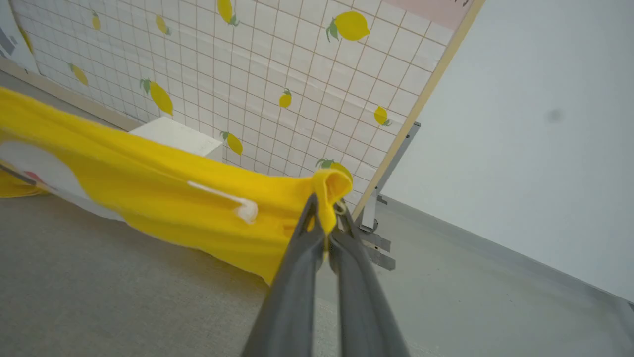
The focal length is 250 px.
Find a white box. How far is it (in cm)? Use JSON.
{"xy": [176, 139], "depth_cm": 69.9}
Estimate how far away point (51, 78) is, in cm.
81.0
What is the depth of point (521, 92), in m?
0.60
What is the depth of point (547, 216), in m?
0.76
